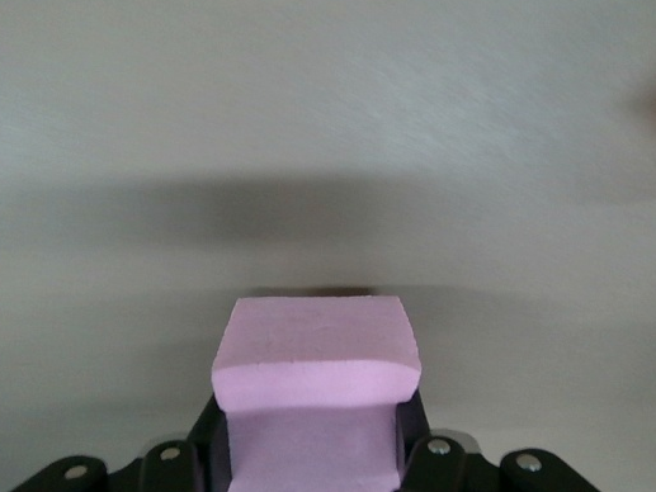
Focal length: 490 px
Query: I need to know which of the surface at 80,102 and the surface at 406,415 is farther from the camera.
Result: the surface at 80,102
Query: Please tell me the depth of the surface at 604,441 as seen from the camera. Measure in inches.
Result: 8.5 inches
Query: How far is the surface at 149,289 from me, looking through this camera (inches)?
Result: 8.5 inches
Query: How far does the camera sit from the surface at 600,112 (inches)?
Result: 7.6 inches
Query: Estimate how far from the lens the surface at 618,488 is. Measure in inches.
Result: 8.6 inches
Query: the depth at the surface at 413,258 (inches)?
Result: 8.2 inches
